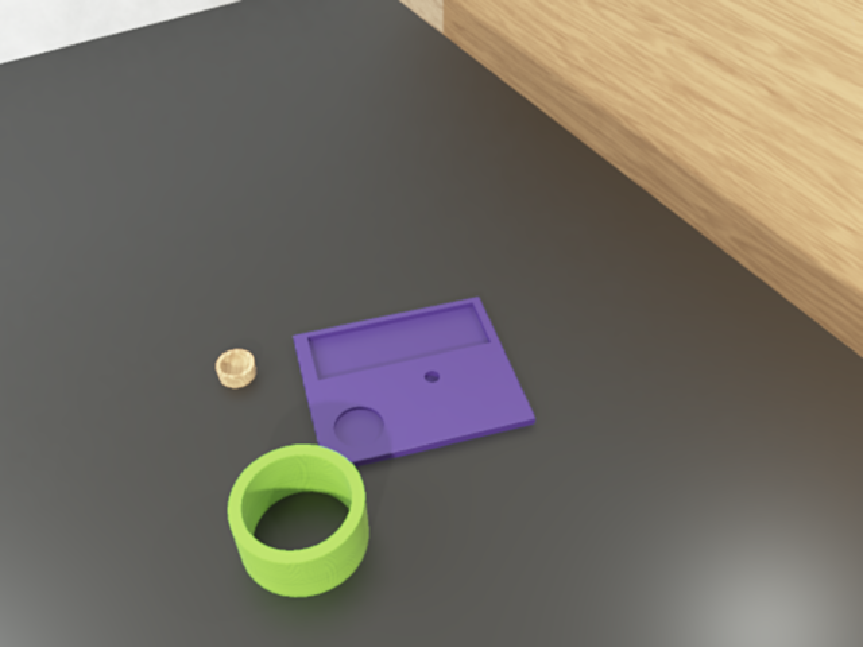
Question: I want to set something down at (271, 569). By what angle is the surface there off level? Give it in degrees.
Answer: Approximately 90 deg.

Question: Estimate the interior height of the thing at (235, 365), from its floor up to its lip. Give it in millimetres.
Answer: Approximately 10 mm.

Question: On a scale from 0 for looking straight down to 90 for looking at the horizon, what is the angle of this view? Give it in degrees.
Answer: Approximately 44 deg.

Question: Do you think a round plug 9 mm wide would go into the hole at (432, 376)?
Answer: Yes.

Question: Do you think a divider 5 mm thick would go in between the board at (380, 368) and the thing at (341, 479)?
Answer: Yes.

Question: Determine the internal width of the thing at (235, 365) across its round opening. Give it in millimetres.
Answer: Approximately 26 mm.

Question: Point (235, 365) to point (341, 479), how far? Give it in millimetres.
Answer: Approximately 173 mm.

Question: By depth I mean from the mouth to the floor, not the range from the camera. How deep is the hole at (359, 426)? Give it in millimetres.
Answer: Approximately 4 mm.

